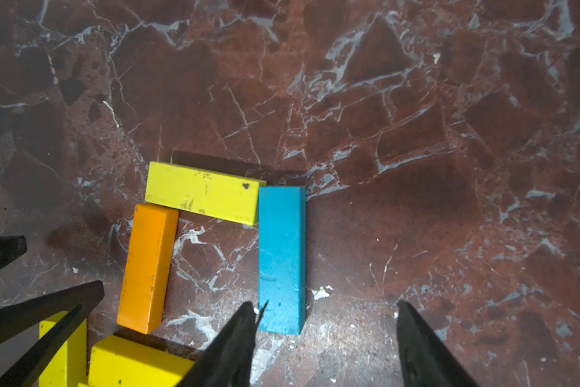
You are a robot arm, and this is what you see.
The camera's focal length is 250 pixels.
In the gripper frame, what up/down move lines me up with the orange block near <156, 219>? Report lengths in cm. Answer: Down by 2.5 centimetres.
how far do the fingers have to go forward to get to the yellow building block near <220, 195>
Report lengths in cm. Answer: 8.6 centimetres.
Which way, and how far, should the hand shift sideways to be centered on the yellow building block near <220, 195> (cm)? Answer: Left by 7.4 centimetres.
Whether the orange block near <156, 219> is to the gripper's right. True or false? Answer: False.
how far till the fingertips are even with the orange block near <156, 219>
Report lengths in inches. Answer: 3.4 inches.
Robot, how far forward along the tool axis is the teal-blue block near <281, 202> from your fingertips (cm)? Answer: 7.7 centimetres.
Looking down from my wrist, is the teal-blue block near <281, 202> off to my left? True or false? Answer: True.
